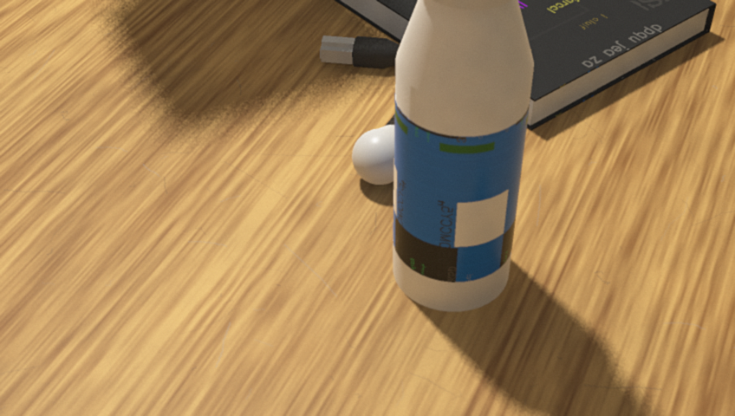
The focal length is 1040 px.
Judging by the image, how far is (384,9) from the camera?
491mm

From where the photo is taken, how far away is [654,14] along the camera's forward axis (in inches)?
18.82

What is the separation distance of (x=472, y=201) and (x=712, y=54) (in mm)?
210

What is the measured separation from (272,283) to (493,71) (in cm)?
12.3

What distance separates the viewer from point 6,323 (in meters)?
0.362

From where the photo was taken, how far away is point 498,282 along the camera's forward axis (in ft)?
1.197

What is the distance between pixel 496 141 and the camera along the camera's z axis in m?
0.316

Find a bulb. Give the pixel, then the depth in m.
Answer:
(375, 154), 0.400 m

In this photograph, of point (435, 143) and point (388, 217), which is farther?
point (388, 217)

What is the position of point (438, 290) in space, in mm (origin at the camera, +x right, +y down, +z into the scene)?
(24, 29, 359)

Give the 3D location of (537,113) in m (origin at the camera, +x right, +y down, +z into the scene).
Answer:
(0.072, -0.040, 0.440)

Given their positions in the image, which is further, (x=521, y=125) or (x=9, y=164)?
(x=9, y=164)

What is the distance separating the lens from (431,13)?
298 millimetres

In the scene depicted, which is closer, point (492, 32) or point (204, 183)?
point (492, 32)

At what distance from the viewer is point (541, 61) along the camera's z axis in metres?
0.451

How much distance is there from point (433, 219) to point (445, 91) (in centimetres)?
5.1

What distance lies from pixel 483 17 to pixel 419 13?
20 millimetres

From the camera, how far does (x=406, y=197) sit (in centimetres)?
34.1
